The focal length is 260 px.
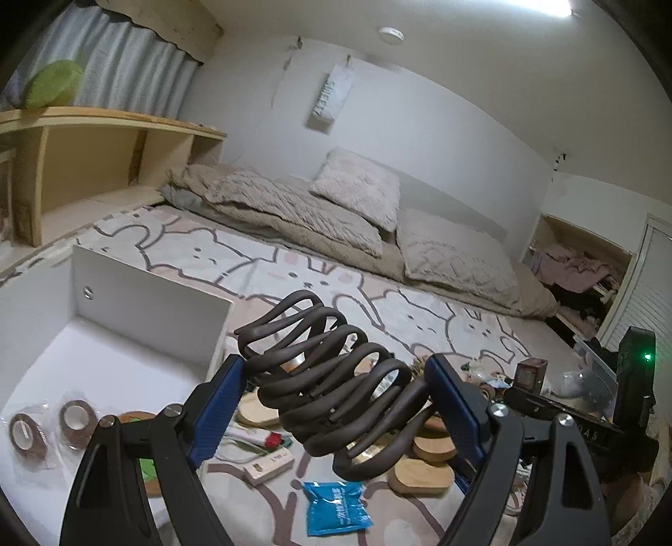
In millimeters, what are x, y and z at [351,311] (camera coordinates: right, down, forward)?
(45, 54, 618)

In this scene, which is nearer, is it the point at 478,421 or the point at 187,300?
the point at 478,421

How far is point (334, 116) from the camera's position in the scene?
3.249 ft

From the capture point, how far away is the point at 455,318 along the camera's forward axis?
0.792 meters

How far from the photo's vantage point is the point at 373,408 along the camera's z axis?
0.319 ft

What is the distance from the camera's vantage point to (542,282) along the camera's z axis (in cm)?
120.7

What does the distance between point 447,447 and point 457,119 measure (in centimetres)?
146.0

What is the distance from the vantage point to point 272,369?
0.361 feet

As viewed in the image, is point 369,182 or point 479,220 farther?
point 479,220

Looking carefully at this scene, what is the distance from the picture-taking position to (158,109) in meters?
0.757

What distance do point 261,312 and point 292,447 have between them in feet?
0.945

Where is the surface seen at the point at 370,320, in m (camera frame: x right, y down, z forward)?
(0.090, 0.075, 0.611)

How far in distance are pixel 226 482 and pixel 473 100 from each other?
1.715 meters

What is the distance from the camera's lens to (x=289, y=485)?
0.214 meters

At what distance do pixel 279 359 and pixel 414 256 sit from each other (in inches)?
37.37

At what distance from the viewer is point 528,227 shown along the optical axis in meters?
1.341

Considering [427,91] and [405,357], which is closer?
[405,357]
